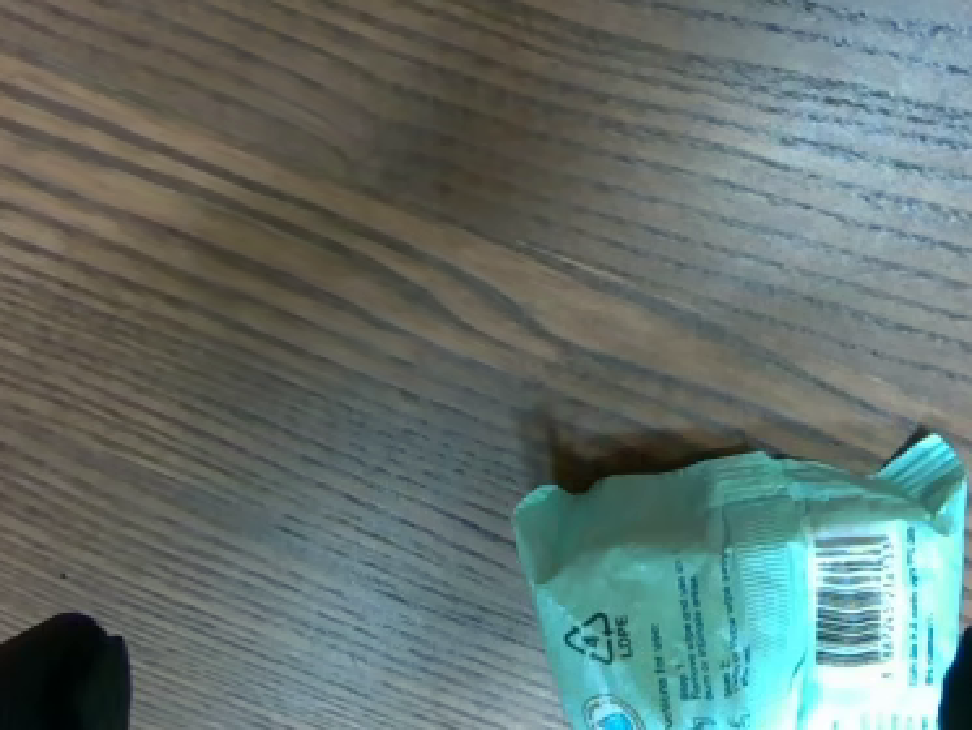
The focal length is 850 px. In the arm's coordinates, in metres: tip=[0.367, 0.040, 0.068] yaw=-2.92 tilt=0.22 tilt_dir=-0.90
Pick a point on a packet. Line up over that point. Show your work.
Packet: at (743, 577)
Going straight down, the gripper lands at: (552, 439)
Offset right in the picture ≈ 0.036 m
Offset up in the picture ≈ -0.018 m
Picture right, in the arm's axes = (cos(yaw), sin(yaw)) = (cos(-2.92), sin(-2.92)) = (-0.976, -0.220)
Picture up, in the arm's axes = (-sin(yaw), cos(yaw)) = (0.220, -0.976)
Move = offset right × picture right + offset up × picture up = 0.036 × (-0.976, -0.220) + (-0.018) × (0.220, -0.976) = (-0.039, 0.010) m
New position = tip + move = (0.367, 0.040) + (-0.039, 0.010) = (0.328, 0.050) m
Length of the move = √((-0.039)² + 0.010²) = 0.040 m
Lined up before the move (within 0.02 m)? 0.040 ≥ 0.02, so no
